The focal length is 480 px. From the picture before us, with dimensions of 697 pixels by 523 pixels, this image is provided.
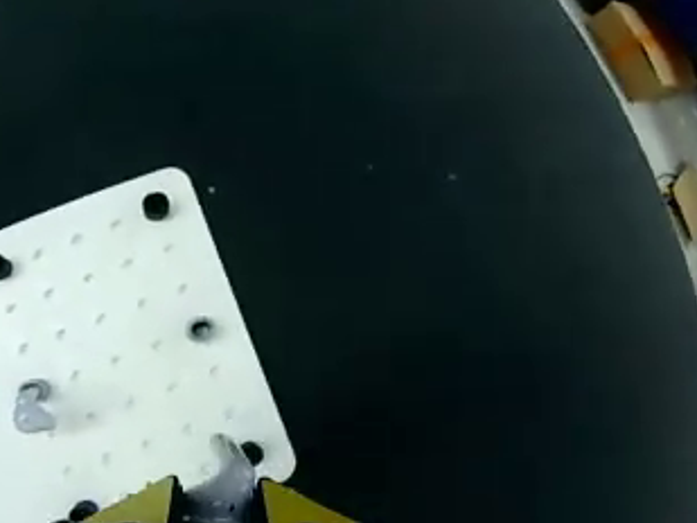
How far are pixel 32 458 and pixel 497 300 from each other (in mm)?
257

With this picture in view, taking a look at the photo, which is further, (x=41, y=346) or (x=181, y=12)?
(x=181, y=12)

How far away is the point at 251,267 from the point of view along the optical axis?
225 mm

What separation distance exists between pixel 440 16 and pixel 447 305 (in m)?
0.207

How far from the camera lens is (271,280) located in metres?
0.227

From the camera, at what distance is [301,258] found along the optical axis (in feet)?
0.768

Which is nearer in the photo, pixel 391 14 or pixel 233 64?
pixel 233 64

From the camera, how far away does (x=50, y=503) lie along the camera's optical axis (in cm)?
16.2

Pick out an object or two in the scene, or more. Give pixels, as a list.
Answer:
- earbud [222, 467]

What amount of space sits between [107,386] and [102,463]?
0.036 m

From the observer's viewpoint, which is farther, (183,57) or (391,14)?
(391,14)

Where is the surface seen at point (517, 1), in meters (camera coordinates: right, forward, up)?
(0.160, 0.353, 0.222)

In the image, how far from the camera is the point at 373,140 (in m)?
0.264

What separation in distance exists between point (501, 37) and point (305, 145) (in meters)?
0.201

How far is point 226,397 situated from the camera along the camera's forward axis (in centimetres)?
20.1

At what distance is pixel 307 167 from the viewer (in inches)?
9.71

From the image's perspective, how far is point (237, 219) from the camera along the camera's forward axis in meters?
0.228

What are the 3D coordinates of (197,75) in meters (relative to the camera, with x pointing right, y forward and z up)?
(-0.078, 0.239, 0.104)
